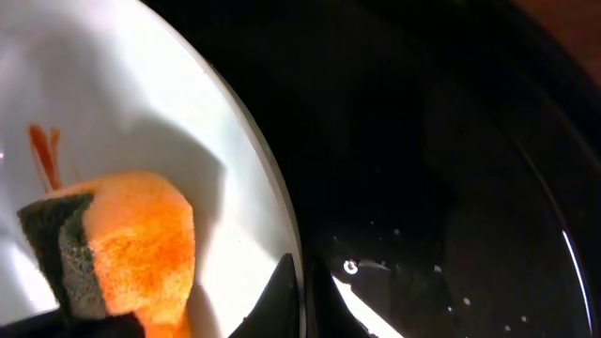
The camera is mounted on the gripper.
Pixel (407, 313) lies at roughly 109 millimetres from the camera.
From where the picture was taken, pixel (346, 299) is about 113 millimetres away.
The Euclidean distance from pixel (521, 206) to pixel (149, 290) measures 123 millimetres.
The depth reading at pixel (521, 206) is 94 millimetres.
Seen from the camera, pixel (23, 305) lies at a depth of 160 millimetres.
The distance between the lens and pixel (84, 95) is 128 millimetres.
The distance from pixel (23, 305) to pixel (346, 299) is 171 millimetres.
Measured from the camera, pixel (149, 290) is 101 millimetres away.
